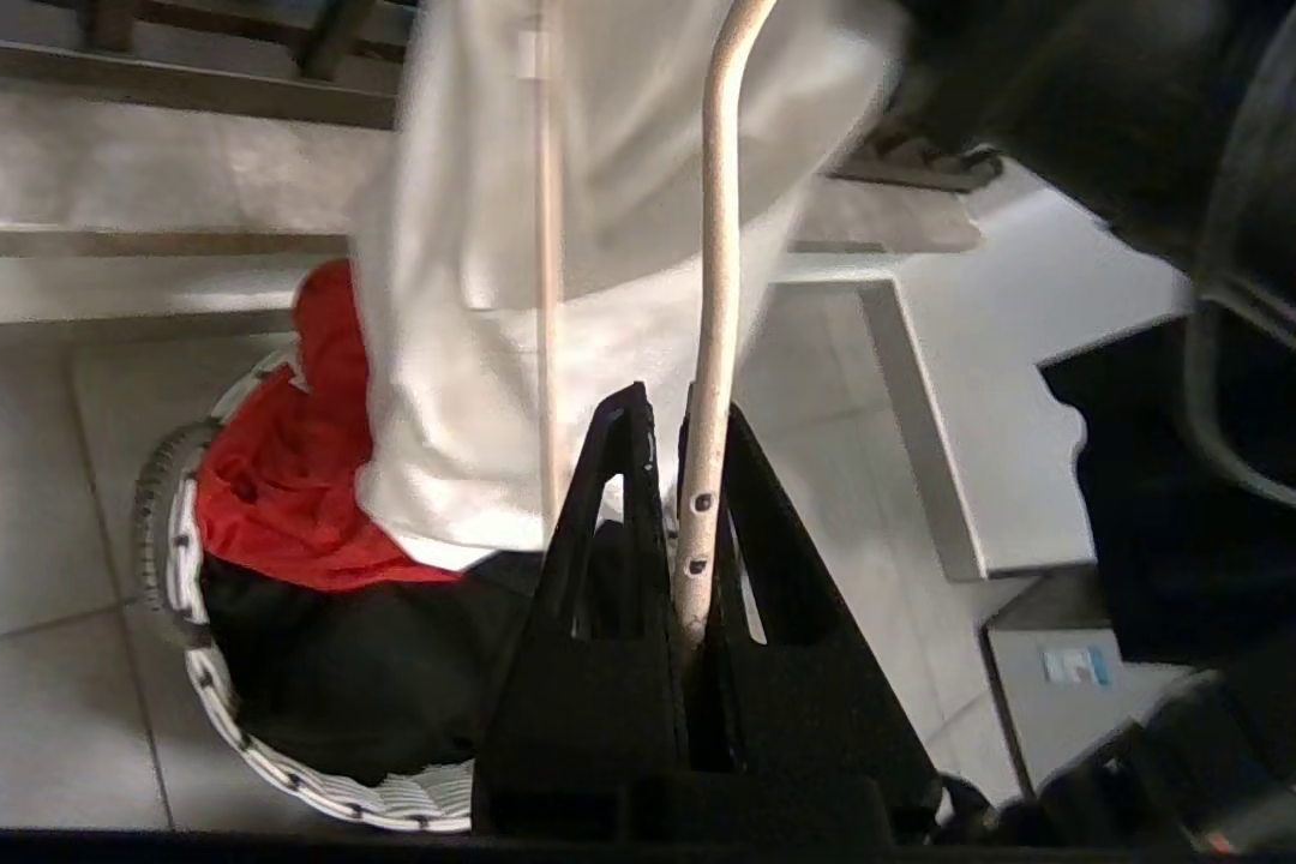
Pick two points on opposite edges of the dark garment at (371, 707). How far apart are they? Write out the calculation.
True size ≈ 12.9 cm
Endpoints: (370, 584), (373, 783)
Size in pixels = sqrt((373 - 370)^2 + (783 - 584)^2) = 199 px
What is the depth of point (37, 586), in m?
0.65
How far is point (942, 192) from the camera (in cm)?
122.2
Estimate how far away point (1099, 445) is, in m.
0.74
